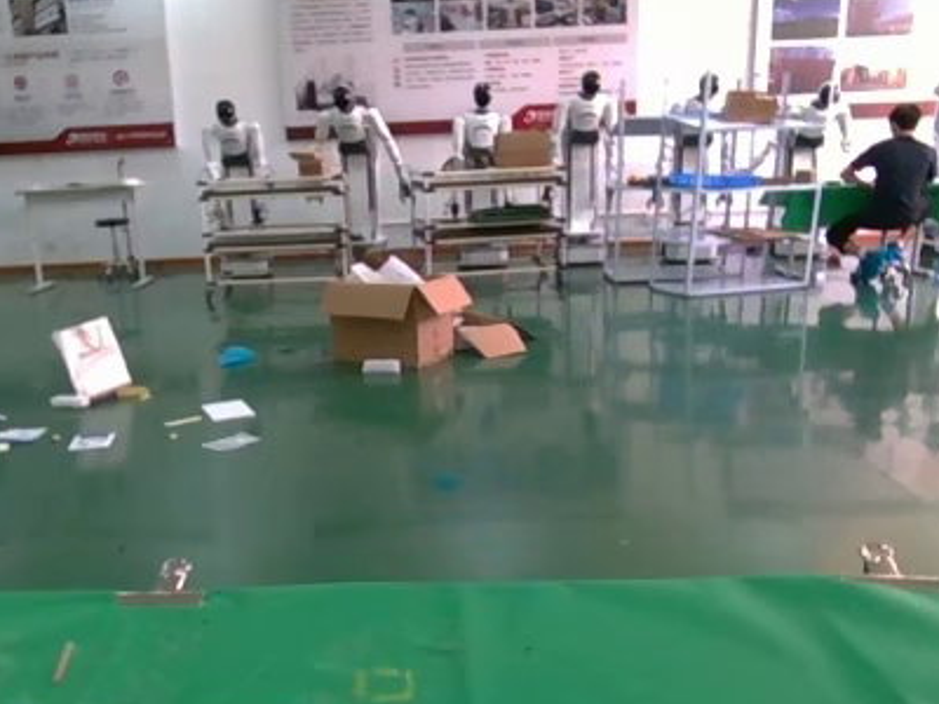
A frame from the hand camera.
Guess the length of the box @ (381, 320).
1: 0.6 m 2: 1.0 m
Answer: 1: 0.6 m
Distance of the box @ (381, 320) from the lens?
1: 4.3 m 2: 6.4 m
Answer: 1: 4.3 m
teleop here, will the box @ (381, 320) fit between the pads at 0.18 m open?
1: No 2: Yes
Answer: 1: No
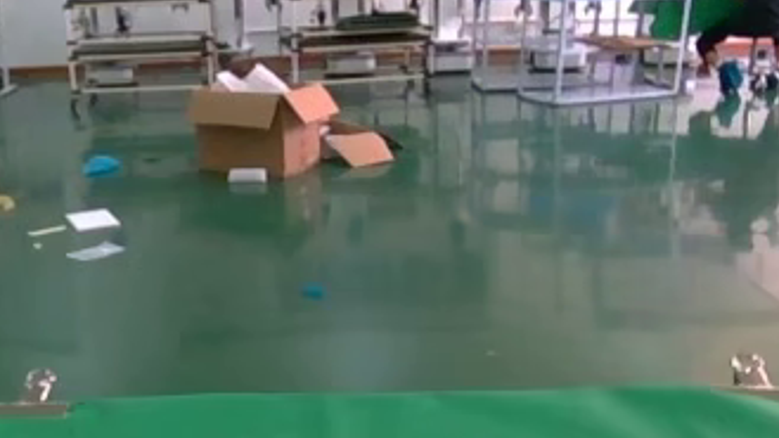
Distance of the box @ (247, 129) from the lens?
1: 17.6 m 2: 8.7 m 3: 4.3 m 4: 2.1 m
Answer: 3: 4.3 m
